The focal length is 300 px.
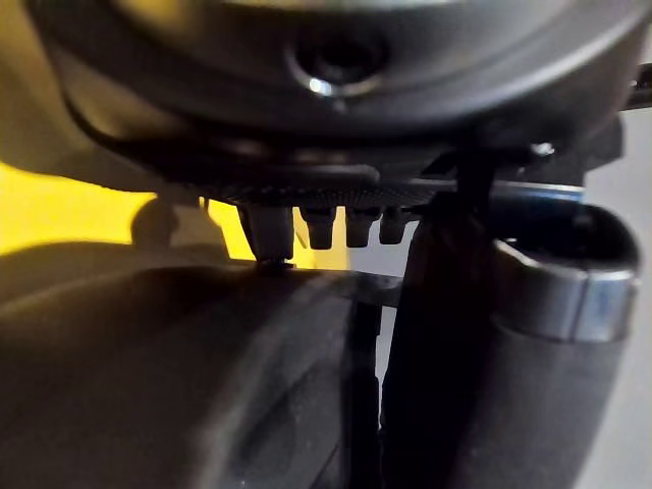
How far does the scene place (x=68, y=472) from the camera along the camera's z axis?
61mm

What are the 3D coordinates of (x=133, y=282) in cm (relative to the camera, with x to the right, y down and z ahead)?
(-6.1, 0.7, 9.0)

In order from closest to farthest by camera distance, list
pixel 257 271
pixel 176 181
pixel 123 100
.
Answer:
pixel 123 100 → pixel 176 181 → pixel 257 271

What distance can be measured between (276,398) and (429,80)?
85 millimetres

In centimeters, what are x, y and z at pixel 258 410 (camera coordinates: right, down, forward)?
(-2.3, 4.2, 8.5)

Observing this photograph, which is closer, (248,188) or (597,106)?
(597,106)

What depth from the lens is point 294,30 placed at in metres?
0.039

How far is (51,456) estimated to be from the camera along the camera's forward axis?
0.204ft

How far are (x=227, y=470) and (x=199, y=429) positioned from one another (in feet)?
0.043

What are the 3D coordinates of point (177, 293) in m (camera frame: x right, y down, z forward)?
(-0.046, 0.009, 0.086)

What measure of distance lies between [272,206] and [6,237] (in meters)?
0.066

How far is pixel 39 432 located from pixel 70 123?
0.258 feet

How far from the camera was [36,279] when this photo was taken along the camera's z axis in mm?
80

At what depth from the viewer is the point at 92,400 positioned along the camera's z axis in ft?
0.236

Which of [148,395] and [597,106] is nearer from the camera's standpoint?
[597,106]

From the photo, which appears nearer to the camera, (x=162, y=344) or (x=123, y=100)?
(x=123, y=100)

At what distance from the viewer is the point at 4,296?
0.073 meters

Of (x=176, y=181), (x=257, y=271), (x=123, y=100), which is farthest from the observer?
(x=257, y=271)

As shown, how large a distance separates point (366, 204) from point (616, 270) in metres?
0.056

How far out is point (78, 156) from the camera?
0.087 m

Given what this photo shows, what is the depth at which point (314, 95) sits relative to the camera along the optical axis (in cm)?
4.6

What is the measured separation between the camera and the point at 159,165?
0.061 m

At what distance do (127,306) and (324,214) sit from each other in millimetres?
68
